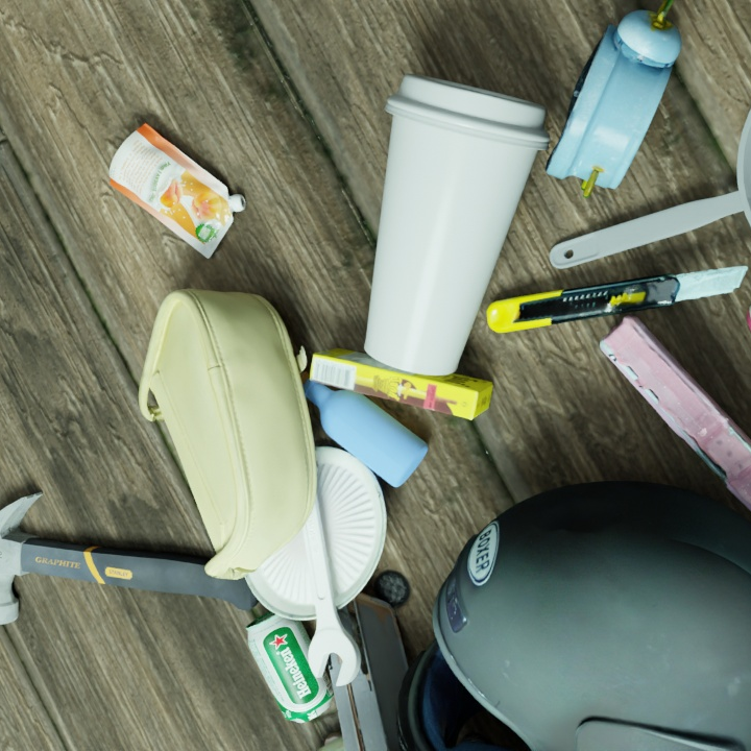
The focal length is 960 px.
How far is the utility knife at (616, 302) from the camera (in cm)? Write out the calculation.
Opposite edges: (485, 319), (744, 276)
Real span across the line of sight ≈ 20.9 cm
Span in the image = √((744 − 485)² + (319 − 276)²) = 263 px
Depth = focal length × real span / span in the image = 960 × 20.9 / 263 = 76.3 cm
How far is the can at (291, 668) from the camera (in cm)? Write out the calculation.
Opposite edges: (264, 612), (317, 718)
Real span across the line of sight ≈ 11.0 cm
Span in the image = √((317 − 264)² + (718 − 612)²) = 119 px
Depth = focal length × real span / span in the image = 960 × 11.0 / 119 = 88.7 cm
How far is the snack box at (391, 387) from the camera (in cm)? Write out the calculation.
Opposite edges: (311, 360), (490, 403)
Real span across the line of sight ≈ 15.9 cm
Span in the image = √((490 − 311)² + (403 − 360)²) = 184 px
Depth = focal length × real span / span in the image = 960 × 15.9 / 184 = 83.0 cm
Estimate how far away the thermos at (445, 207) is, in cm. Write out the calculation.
Opposite edges: (475, 87), (407, 372)
Real span across the line of sight ≈ 23.6 cm
Span in the image = √((475 − 407)² + (372 − 87)²) = 293 px
Depth = focal length × real span / span in the image = 960 × 23.6 / 293 = 77.3 cm
